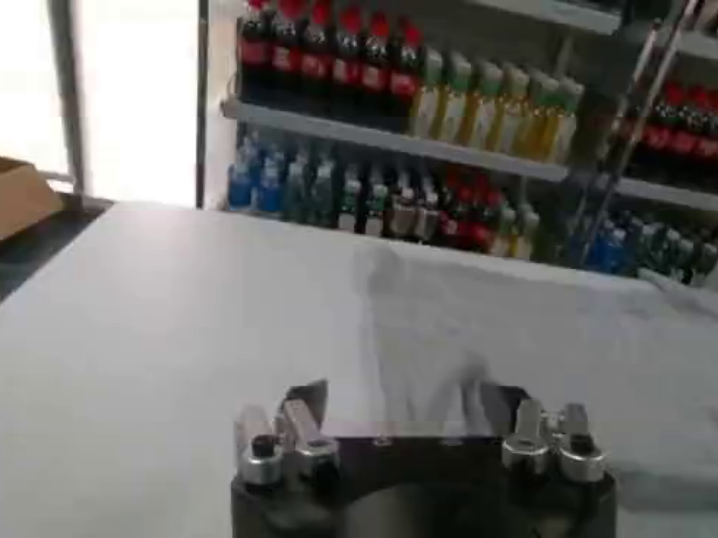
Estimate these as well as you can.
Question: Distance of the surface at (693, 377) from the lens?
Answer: 0.39 m

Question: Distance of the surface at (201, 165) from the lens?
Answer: 1.13 m

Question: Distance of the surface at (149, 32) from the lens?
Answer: 1.65 m

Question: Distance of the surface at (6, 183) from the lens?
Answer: 1.64 m

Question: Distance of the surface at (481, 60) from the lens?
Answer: 1.22 m

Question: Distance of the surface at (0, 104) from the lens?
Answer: 1.79 m

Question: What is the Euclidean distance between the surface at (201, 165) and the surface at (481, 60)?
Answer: 0.75 m

